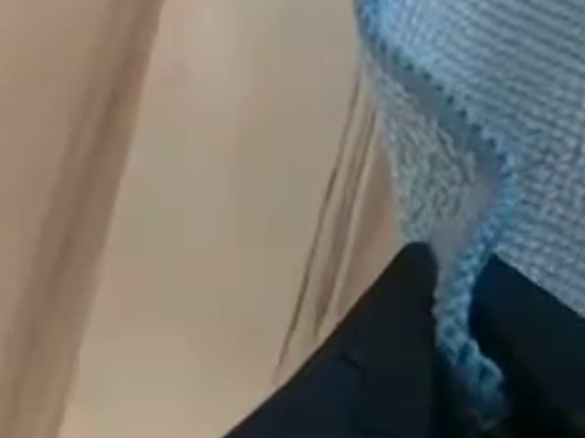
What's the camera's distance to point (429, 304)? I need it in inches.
Approximately 3.3in.
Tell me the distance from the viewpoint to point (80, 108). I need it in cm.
Approximately 14.5cm.
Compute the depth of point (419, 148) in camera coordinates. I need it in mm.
Approximately 112mm.
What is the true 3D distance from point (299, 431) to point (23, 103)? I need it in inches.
Approximately 4.2in.
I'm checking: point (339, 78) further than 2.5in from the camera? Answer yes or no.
Yes.
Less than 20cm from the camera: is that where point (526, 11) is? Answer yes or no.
Yes.
